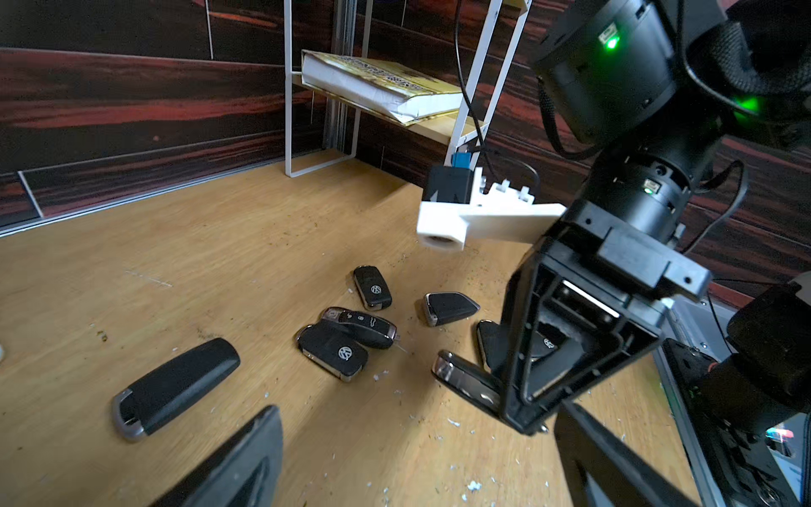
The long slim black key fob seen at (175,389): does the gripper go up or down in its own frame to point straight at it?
down
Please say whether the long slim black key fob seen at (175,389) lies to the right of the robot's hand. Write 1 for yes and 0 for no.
0
